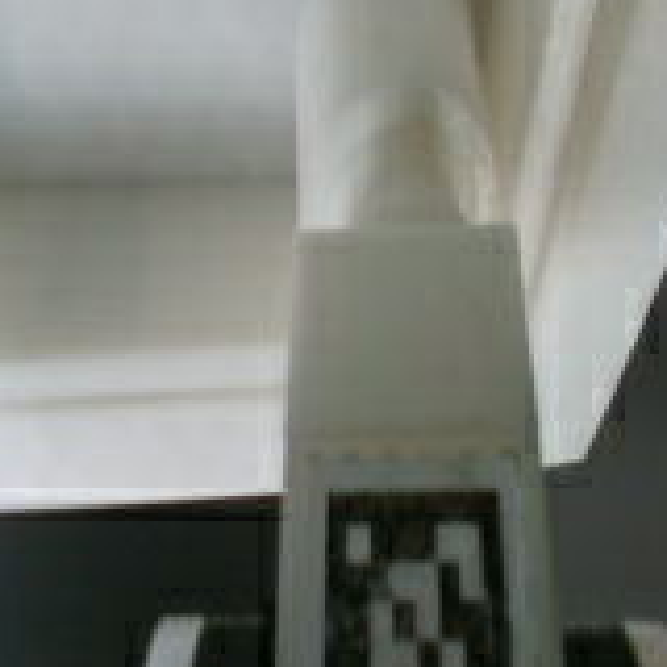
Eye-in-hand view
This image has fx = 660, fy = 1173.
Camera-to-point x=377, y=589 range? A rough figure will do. about 7 centimetres
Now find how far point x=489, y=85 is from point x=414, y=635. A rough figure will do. about 7 centimetres
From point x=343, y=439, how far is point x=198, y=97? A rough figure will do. about 7 centimetres
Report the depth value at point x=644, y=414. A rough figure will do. about 19 centimetres
